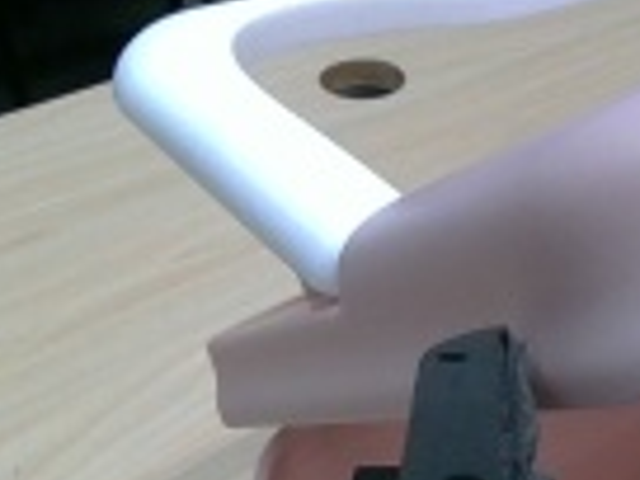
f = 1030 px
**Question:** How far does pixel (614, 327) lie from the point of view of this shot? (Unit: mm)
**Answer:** approximately 91 millimeters

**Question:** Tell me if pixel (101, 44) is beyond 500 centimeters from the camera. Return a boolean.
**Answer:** false

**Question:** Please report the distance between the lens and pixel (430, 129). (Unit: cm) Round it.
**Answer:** approximately 57 centimeters

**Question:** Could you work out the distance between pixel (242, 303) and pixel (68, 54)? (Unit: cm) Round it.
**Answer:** approximately 170 centimeters

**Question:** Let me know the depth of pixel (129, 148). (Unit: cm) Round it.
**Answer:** approximately 57 centimeters

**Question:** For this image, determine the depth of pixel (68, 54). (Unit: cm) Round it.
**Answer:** approximately 206 centimeters

